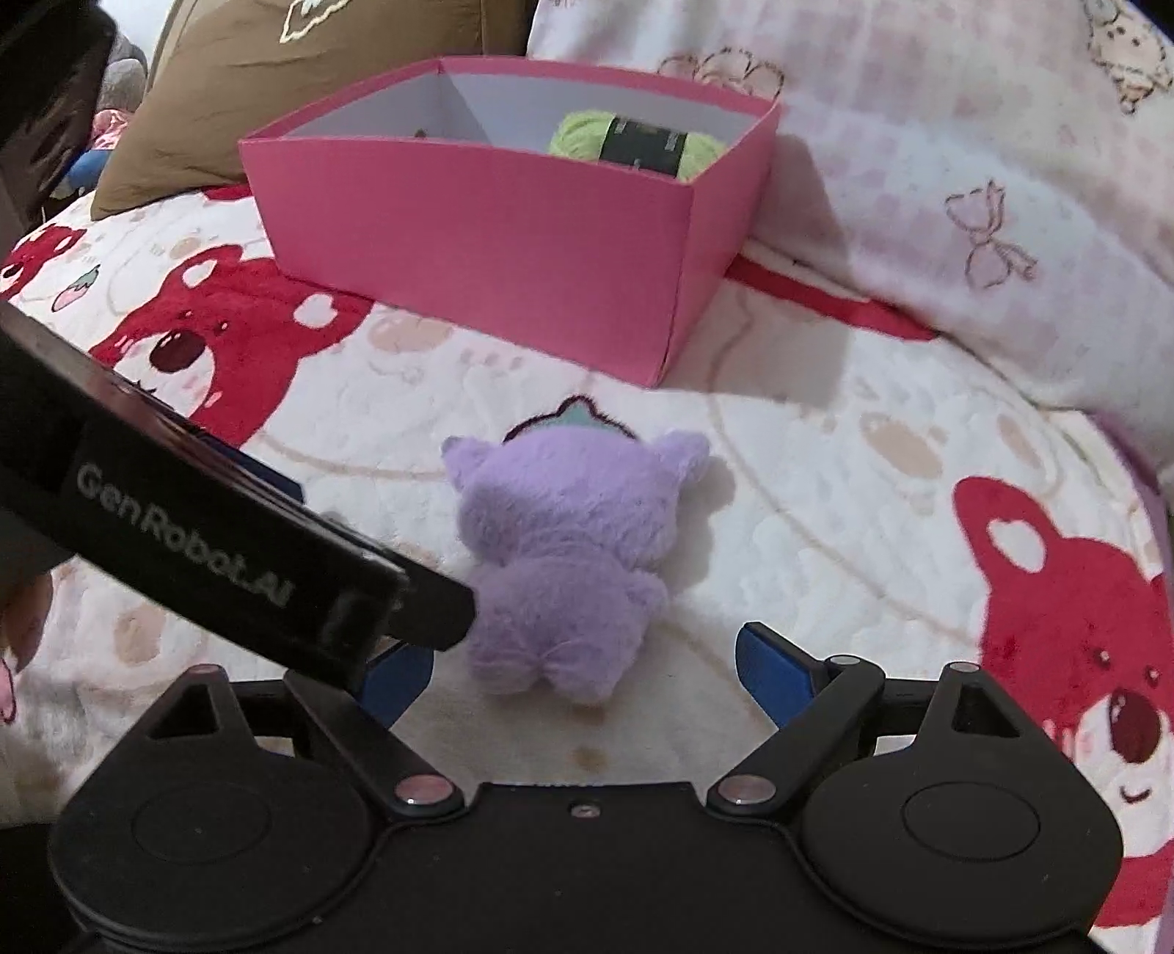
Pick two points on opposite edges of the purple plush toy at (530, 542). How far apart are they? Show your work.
True size ≈ 7.3 cm
Edges: (456, 520), (664, 584)
Size in pixels = √((664 - 456)² + (584 - 520)²) = 218 px
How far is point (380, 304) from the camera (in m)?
0.294
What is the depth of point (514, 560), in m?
0.165
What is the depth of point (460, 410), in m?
0.243
